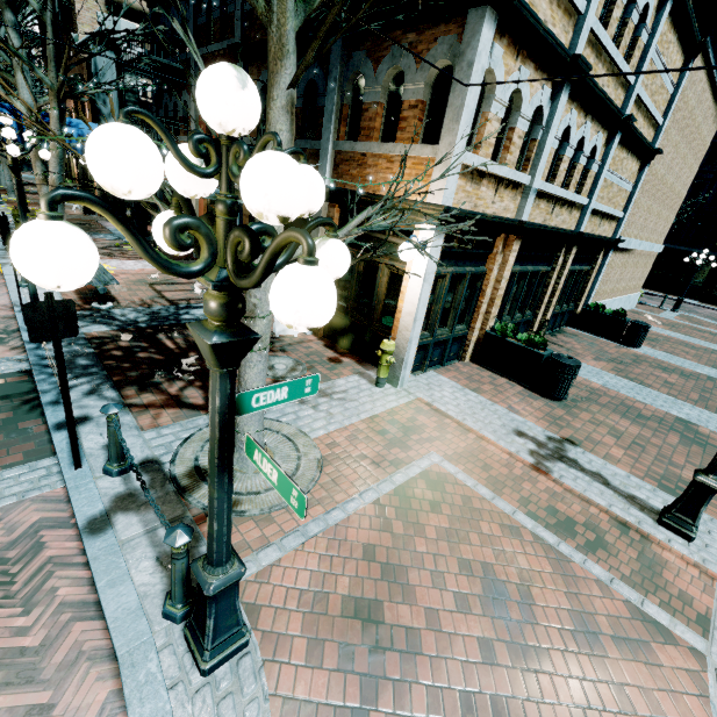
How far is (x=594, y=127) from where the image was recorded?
8.95 meters

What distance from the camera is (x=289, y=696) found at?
107 inches

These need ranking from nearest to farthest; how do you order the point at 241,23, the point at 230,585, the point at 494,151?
the point at 230,585 < the point at 494,151 < the point at 241,23

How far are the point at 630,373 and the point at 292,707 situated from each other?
457 inches

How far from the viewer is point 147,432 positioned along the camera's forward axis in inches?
195

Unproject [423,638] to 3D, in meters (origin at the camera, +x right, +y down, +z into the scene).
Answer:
(0.56, 2.40, 3.20)

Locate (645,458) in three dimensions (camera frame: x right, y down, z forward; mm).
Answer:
(5008, 1748, 6541)

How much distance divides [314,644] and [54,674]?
187cm

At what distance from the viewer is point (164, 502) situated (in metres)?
3.99

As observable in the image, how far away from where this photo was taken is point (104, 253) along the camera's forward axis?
42.8ft

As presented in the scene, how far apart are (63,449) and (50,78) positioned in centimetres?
964

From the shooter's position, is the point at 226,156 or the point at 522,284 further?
the point at 522,284

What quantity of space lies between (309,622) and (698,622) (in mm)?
3949

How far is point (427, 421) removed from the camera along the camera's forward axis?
21.1ft

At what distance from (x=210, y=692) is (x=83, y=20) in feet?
81.2

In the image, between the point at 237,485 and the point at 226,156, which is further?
the point at 237,485

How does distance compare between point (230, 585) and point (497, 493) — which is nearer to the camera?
point (230, 585)

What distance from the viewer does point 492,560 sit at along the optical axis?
4037mm

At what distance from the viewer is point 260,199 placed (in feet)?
4.20

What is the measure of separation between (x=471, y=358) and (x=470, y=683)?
23.7ft

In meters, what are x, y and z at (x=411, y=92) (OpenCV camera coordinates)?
(0.88, -4.41, 6.15)

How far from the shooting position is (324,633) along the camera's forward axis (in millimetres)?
3105

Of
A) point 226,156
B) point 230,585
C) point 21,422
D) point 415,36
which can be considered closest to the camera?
point 226,156
